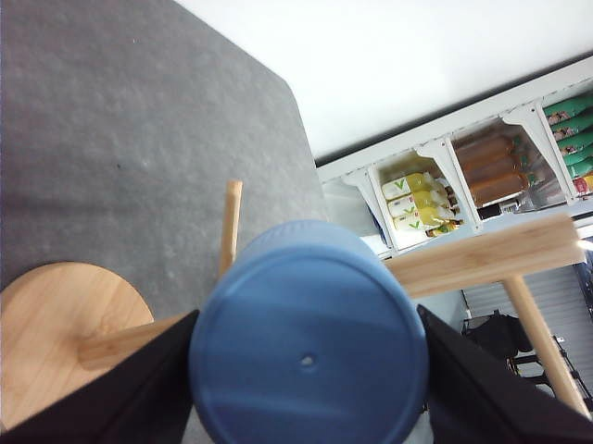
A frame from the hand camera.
Operator: For the log: distance between the point at (38, 269) and the point at (289, 120)? In inches, please. Leave out the unit.
Robot: 26.8
Operator: Tell me the depth offset from the point at (182, 289) to the point at (187, 174). In inches, please. Leave out the unit.
Robot: 2.9
Operator: Measure how far the point at (182, 289) and the point at (300, 281) are from each other. In inches, please. Leave out the unit.
Robot: 15.4
Operator: Give me the direct distance from the point at (128, 430) to the point at (187, 174). In inches, please. Leave out the unit.
Robot: 18.8
Operator: Check the photo: how much farther is the point at (320, 89) than the point at (289, 120)? In inches, please. Leave out the unit.
Robot: 7.2
Operator: From this vantage point, how far off is the point at (38, 269)? In inches, please. Leave out the unit.
Robot: 12.5
